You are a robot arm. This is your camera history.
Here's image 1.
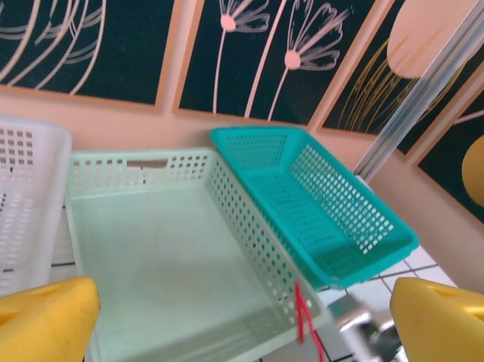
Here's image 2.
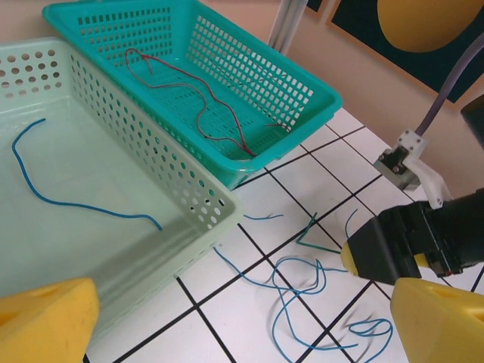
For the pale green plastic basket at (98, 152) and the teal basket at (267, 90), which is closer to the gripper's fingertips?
pale green plastic basket
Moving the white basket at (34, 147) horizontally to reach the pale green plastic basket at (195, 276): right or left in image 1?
right
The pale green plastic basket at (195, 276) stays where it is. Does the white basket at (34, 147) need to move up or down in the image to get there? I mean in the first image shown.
down
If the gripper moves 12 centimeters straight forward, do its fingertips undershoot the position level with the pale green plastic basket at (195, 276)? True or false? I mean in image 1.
True.
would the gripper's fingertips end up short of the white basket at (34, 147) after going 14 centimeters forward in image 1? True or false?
True.
